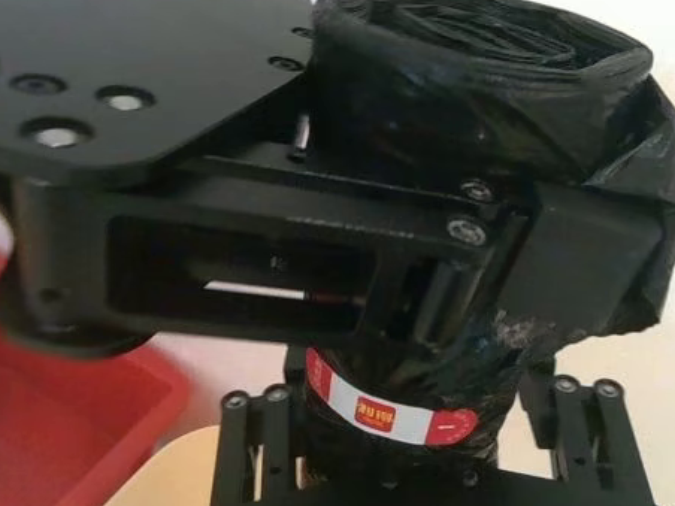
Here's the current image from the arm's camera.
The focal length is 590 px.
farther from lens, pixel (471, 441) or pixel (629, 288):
Pixel (471, 441).
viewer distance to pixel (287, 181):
7.1 centimeters.
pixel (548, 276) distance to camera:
7.4 centimeters.
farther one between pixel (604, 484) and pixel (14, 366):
Pixel (14, 366).
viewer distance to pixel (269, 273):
7.3 centimeters.
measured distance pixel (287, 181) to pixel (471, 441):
6.7 centimeters.
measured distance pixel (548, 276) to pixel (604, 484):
7.3 centimeters.
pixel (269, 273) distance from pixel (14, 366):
34.2 centimeters.
